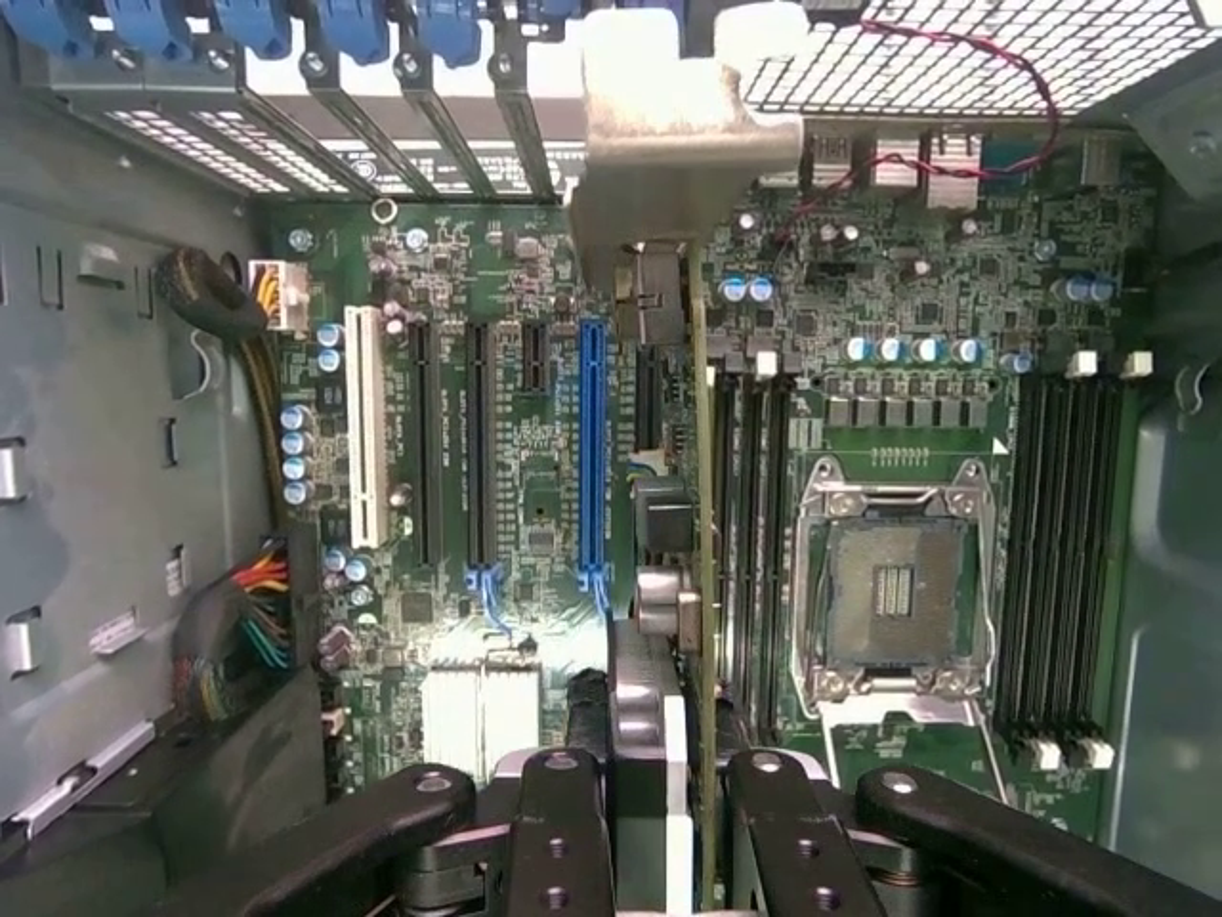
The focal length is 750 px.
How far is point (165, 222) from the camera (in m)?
0.22
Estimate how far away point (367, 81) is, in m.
0.16
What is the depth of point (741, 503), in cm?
28.1
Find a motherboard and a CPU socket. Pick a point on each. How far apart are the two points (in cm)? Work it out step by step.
Motherboard: pixel (913, 362), depth ≈ 27.7 cm
CPU socket: pixel (892, 558), depth ≈ 28.5 cm
Offset in the image plane ≈ 7.4 cm
Depth offset = 28.5 − 27.7 = 0.8 cm
Total distance = √(offset in the image plane² + depth offset²) = √(7.4² + 0.8²) = 7.4 cm
